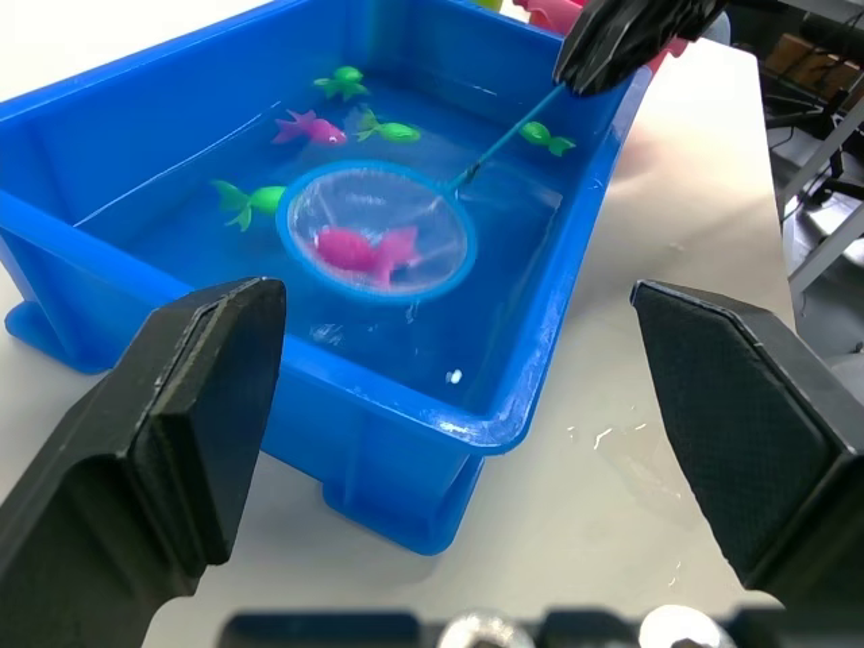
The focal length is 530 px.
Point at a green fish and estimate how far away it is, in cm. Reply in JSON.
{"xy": [232, 199], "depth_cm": 22.5}
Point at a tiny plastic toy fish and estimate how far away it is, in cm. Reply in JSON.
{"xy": [346, 80], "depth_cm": 31.4}
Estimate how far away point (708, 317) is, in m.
0.075
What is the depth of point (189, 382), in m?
0.060
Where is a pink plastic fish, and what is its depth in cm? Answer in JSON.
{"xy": [319, 128], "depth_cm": 28.5}
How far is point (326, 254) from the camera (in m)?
0.190
